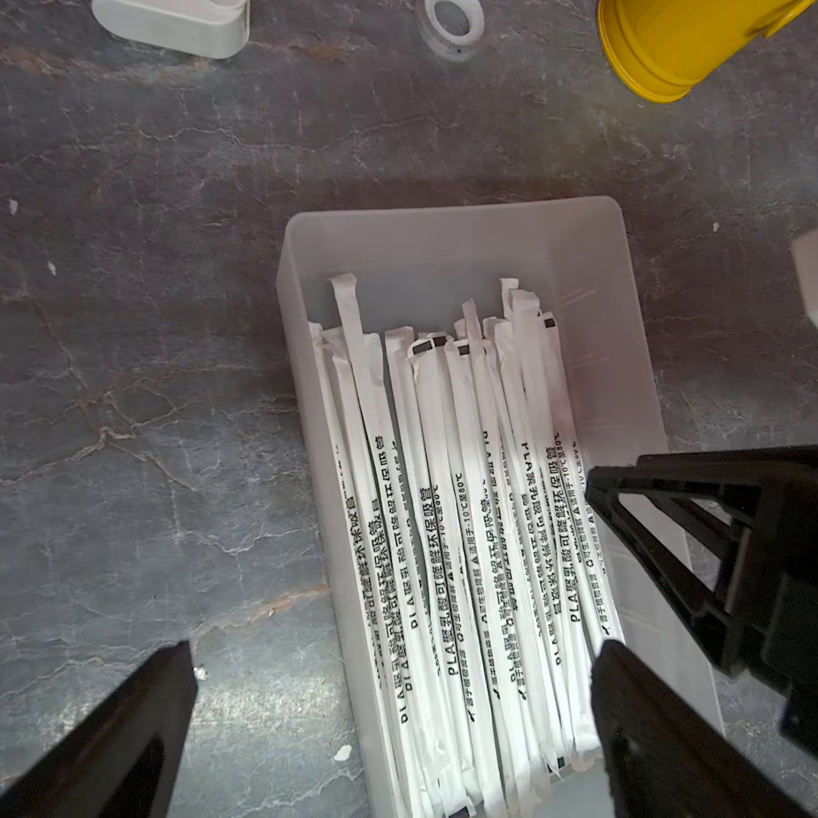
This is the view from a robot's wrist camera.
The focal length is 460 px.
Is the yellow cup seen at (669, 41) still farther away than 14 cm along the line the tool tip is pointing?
yes
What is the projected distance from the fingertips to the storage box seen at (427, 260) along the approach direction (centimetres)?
19.9 cm
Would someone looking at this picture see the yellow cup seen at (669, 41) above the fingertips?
yes
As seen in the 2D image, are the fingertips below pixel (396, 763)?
no
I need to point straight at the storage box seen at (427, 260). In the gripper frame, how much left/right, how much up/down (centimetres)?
right 2.2 cm / up 4.0 cm
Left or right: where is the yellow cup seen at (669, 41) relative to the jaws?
right
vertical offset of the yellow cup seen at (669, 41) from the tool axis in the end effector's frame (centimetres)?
up 15.0 cm
